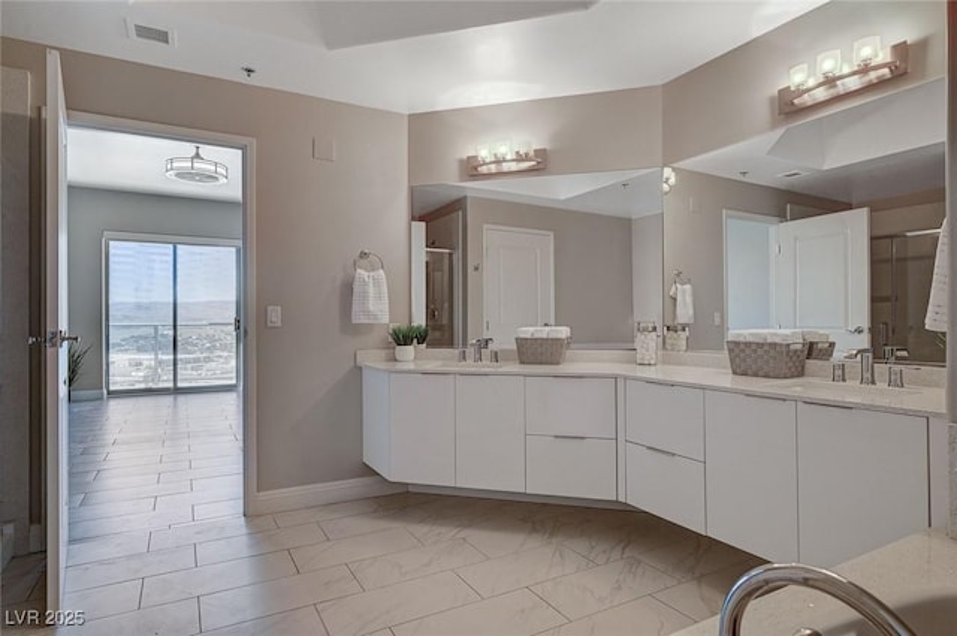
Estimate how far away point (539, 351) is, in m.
3.09
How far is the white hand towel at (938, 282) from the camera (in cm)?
179.1
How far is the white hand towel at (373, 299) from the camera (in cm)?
319.7
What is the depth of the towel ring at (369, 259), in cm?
330.2
